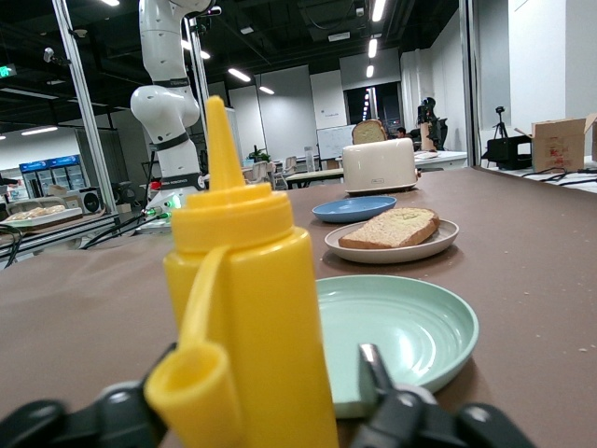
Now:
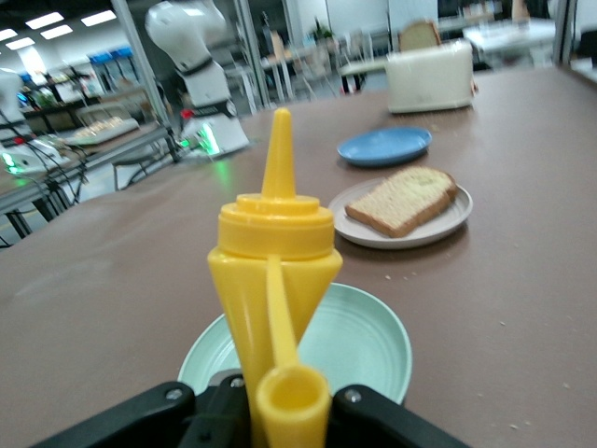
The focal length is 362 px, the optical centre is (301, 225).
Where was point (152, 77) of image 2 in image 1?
[105, 168]
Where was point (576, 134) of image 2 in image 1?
[512, 197]
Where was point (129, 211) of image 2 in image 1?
[91, 266]
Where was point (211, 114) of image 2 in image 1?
[181, 185]
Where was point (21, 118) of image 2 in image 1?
out of view
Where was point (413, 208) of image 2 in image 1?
[407, 232]
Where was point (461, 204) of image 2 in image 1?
[445, 232]
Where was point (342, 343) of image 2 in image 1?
[384, 319]
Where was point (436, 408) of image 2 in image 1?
[503, 350]
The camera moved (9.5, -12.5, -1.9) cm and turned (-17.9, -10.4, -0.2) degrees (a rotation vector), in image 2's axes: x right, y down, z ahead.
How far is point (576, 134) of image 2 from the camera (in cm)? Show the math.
In image 1: (512, 197)
Lens distortion: small
With the camera's turn undone = (512, 197) rotated by (17.9, 10.4, 0.2) degrees = (637, 64)
Disparity in y = 64 - 134 = -70 px
Pixels from centre = 64 - 225 = -161 px
Depth = (focal length * move down - pixels from centre * move ahead) / disparity = (362 * (-12.5) - (-161) * (-1.9)) / (-70) = (-4525 - 305.9) / (-70) = -4830.9 / (-70) = 69.0 cm
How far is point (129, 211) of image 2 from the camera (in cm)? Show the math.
In image 1: (91, 266)
Lens distortion: small
With the camera's turn undone = (91, 266) rotated by (17.9, 10.4, 0.2) degrees = (169, 152)
Disparity in y = 152 - 211 = -59 px
Pixels from centre = 152 - 225 = -73 px
Depth = (focal length * move down - pixels from centre * move ahead) / disparity = (362 * (-12.5) - (-73) * (-1.9)) / (-59) = (-4525 - 138.7) / (-59) = -4663.7 / (-59) = 79.0 cm
